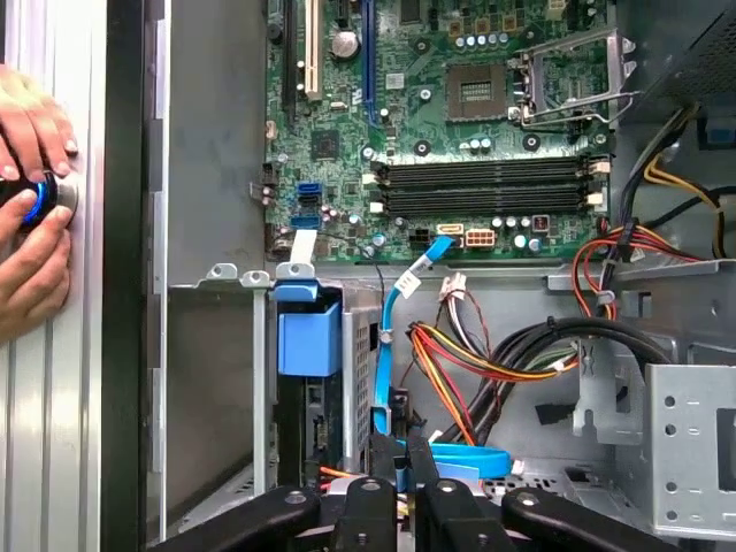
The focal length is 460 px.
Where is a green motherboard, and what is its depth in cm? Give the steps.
Location: (403, 166)
Edge pixels: (266, 131), (610, 131)
Apparent size = 610 - 266 = 344 px
Actual size ≈ 24.5 cm
Depth = focal length * actual size / apparent size = 460 * 24.5 / 344 = 32.8 cm
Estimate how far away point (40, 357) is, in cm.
40.7
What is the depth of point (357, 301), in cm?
22.6
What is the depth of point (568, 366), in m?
0.27
